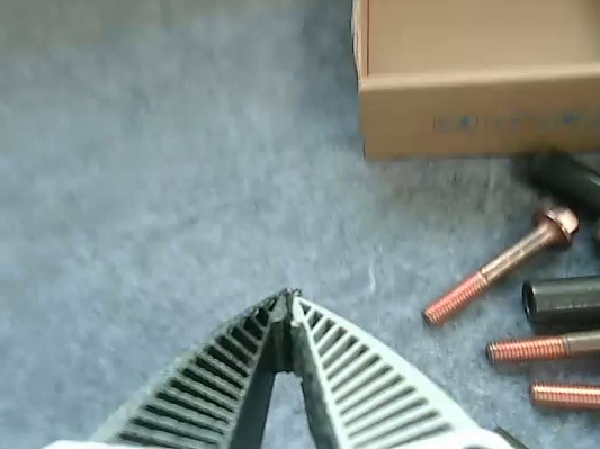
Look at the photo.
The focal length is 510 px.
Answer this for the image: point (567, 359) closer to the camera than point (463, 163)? yes
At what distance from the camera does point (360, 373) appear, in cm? 9.8 centimeters
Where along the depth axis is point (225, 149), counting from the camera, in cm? 27.3 centimeters
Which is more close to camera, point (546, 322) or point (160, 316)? point (546, 322)
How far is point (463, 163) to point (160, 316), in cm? 16.0 centimeters
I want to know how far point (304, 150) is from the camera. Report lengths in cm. 26.4 centimeters
